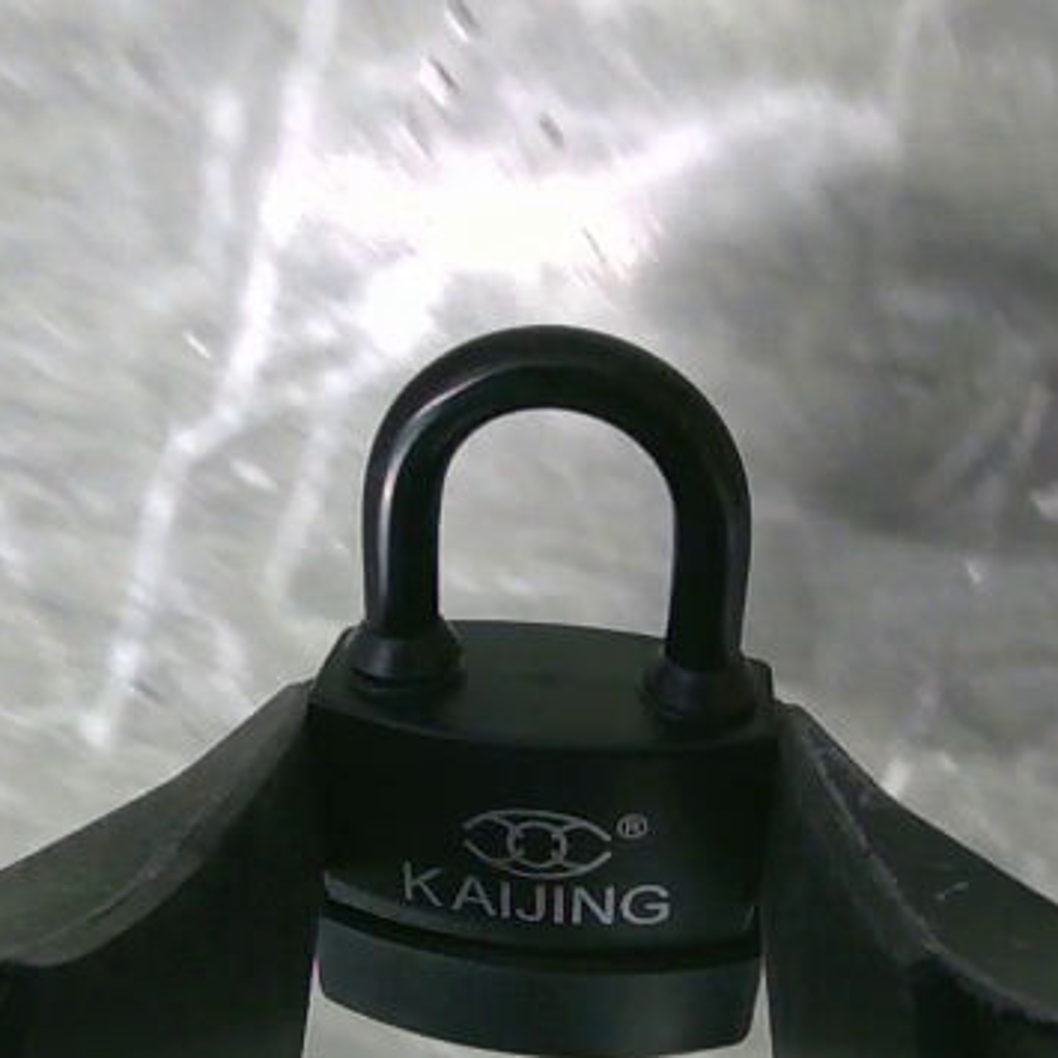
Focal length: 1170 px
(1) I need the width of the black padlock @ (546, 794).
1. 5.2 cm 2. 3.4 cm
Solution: 1.
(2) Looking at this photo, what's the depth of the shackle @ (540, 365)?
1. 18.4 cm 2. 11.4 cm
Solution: 2.
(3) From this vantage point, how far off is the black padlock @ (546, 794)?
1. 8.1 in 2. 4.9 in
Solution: 2.
